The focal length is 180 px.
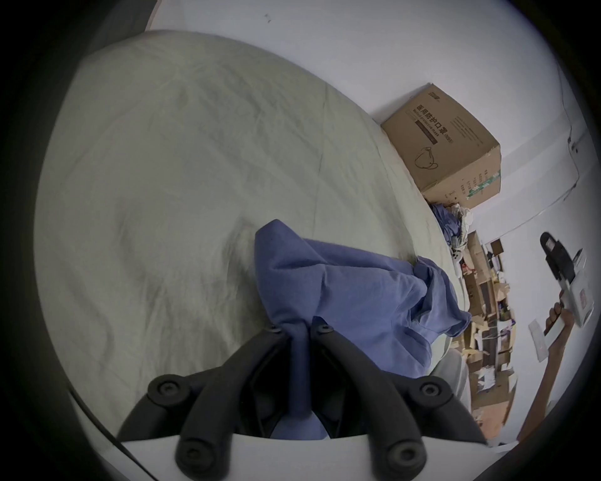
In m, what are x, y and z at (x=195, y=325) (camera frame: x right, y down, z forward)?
(-0.062, 0.050, 0.086)

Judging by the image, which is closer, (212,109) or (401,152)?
(212,109)

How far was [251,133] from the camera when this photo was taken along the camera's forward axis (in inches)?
7.11

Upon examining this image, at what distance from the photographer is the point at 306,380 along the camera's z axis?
2.99 inches

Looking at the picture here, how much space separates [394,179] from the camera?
17.65 inches

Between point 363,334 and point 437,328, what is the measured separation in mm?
174

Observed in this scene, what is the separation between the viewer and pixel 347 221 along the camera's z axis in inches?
8.49

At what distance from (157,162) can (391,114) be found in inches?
51.10

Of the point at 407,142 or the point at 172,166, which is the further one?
the point at 407,142

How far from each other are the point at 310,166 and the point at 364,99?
3.321 ft

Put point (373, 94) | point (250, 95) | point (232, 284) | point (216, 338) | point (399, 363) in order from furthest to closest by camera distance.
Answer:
point (373, 94) > point (250, 95) > point (399, 363) > point (232, 284) > point (216, 338)

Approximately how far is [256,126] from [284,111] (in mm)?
99

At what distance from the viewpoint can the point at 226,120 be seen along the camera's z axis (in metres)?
0.166

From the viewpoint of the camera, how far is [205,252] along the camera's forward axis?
0.108 m

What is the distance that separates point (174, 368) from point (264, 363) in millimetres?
61

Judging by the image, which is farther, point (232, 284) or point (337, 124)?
point (337, 124)

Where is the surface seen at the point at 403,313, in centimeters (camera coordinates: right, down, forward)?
(13.8, 9.8, 20.0)

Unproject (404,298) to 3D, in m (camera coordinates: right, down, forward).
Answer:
(0.129, 0.071, 0.189)

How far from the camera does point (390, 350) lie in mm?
166

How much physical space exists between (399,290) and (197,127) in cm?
28.7

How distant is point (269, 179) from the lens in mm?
168

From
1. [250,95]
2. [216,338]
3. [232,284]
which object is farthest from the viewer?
[250,95]

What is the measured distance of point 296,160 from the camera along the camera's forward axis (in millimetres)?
207
